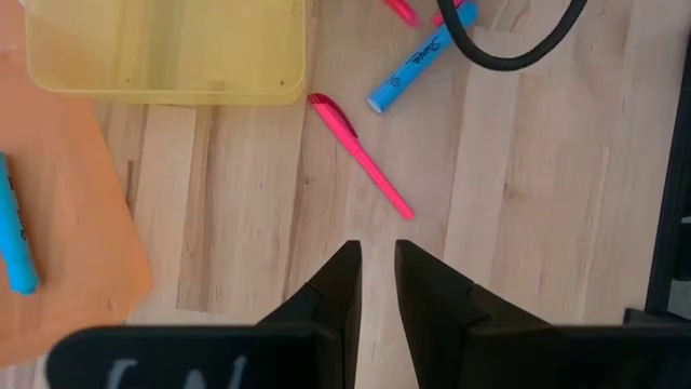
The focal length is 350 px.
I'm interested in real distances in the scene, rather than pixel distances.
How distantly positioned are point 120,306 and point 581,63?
0.467 m

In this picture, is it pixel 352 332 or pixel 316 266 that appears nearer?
pixel 352 332

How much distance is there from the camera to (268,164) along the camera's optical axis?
30.6 centimetres

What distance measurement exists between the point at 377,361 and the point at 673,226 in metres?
0.302

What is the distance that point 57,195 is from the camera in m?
0.300

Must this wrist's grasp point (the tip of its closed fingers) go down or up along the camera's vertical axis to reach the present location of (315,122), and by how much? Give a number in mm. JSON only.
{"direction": "up", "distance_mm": 85}

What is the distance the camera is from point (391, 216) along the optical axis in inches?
12.32

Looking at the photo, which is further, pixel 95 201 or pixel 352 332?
pixel 95 201

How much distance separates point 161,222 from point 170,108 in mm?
99

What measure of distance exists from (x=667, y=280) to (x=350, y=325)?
398 mm

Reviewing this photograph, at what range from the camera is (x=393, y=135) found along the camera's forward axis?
310 millimetres

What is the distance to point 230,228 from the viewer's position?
307 millimetres

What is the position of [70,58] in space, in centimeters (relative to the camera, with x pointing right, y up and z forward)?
(-21.2, 10.6, 26.3)

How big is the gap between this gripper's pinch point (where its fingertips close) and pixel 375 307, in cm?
22.2

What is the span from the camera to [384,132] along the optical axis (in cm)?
30.9

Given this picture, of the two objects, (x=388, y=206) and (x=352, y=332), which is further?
(x=388, y=206)

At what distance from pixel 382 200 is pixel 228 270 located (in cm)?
15.0

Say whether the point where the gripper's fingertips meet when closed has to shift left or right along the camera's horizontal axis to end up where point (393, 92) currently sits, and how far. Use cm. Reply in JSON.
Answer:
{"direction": "right", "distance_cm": 2.8}

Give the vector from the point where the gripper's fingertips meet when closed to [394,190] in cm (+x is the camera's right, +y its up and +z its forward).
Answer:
(3.1, 2.5, 19.7)

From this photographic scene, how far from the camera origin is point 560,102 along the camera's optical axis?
0.315 m

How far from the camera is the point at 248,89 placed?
305mm

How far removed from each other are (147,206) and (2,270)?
0.133 meters

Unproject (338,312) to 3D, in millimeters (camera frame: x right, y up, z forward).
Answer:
(-2, -21, 63)

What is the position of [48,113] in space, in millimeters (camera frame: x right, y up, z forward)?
(-258, 72, 297)

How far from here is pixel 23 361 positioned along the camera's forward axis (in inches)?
11.90
